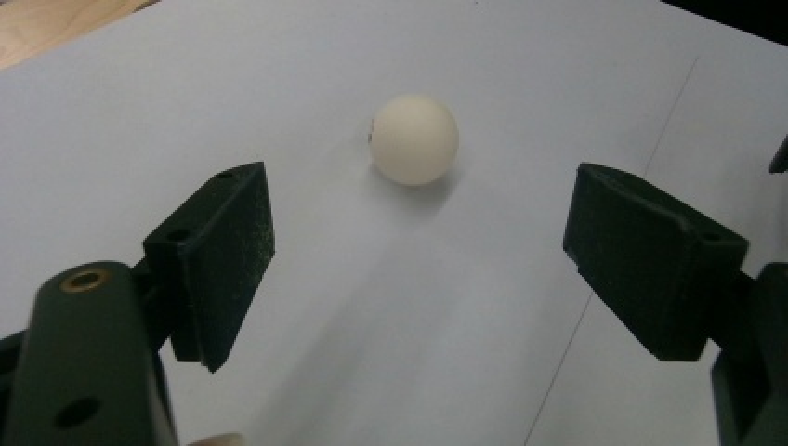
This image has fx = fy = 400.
Would you mind estimating how wide the small smooth cream-white ball is? Reply in plain English.

I'd put it at 1.5 inches.

